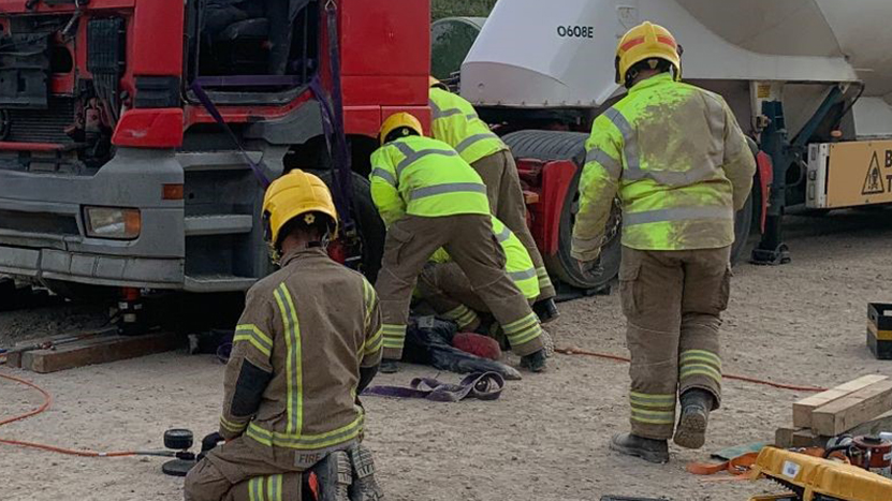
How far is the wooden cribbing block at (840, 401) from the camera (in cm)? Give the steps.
Edge pixels: (792, 427), (891, 386)
Real size ~ 44.5 cm
Size in the image = sqrt((891 - 792)**2 + (427 - 386)**2) = 107 px
Focal length ~ 1560 px
Depth = focal length * real size / size in the image = 1560 * 44.5 / 107 = 648.8 cm
